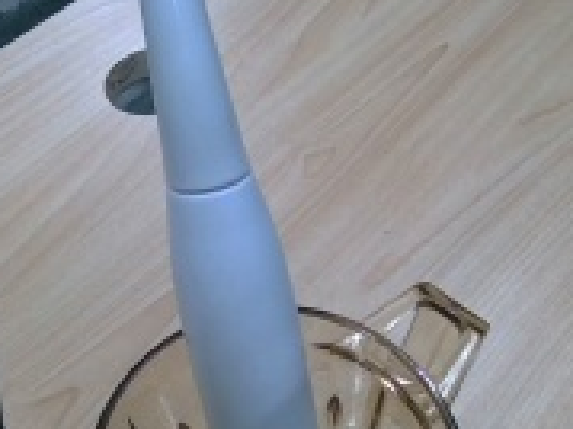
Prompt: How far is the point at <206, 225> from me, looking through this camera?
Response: 12.2 centimetres from the camera.

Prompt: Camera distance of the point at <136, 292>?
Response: That's 27.8 centimetres.

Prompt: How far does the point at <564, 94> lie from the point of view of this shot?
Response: It's about 34.4 centimetres away.

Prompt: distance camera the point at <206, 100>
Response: 11.8 centimetres or so.

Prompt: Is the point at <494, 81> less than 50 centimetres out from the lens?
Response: Yes

